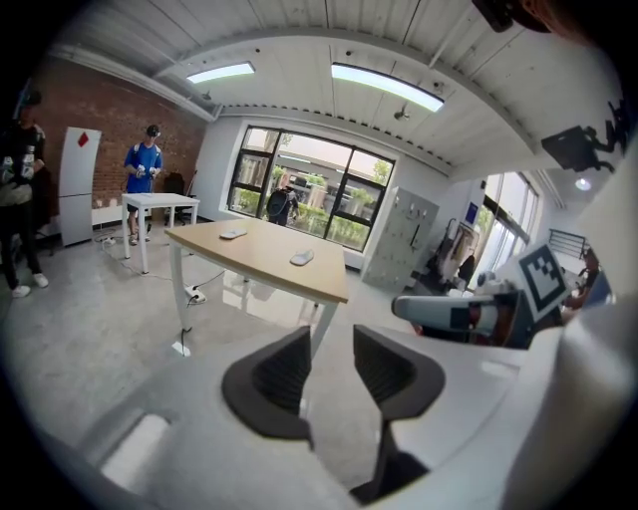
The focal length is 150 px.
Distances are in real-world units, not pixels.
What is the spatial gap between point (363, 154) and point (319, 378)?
3.460 m

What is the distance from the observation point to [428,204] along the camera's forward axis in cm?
216.7

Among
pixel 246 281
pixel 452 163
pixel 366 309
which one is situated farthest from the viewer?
pixel 452 163

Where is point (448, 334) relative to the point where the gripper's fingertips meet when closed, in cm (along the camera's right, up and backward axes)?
(11.5, -2.7, -0.3)

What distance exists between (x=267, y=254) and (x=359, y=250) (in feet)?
8.925

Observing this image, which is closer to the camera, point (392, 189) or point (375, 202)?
point (392, 189)

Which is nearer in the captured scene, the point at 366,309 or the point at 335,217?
the point at 366,309

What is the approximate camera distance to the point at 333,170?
281.6 cm

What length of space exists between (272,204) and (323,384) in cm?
247.4

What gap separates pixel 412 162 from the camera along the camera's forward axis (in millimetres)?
2359

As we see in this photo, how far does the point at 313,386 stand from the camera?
75.5 cm

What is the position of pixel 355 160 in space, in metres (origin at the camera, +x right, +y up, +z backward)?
(0.619, 1.859, -2.704)

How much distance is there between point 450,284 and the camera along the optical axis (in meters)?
2.650

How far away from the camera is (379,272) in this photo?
255.0 centimetres

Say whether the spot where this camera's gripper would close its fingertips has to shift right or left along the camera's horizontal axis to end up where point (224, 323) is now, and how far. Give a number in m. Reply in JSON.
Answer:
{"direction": "left", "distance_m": 0.772}

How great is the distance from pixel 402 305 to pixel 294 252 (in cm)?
75.9

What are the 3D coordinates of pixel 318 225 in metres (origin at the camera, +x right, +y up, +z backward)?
(-0.128, 0.587, -3.153)

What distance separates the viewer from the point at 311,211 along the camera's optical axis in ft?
10.131

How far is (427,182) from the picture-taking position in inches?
95.11

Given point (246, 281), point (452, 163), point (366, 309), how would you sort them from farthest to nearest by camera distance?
point (452, 163)
point (366, 309)
point (246, 281)

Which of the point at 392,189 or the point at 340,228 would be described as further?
the point at 340,228

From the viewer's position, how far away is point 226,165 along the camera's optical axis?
2.640m

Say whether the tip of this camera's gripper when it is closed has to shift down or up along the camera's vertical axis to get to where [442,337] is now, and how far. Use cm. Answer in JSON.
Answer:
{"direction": "down", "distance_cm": 3.3}

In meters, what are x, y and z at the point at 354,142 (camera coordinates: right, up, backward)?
(0.574, 2.126, -2.477)

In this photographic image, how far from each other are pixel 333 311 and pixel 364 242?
274.8cm

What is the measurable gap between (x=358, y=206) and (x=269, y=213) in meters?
1.735

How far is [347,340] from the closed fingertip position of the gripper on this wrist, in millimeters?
1356
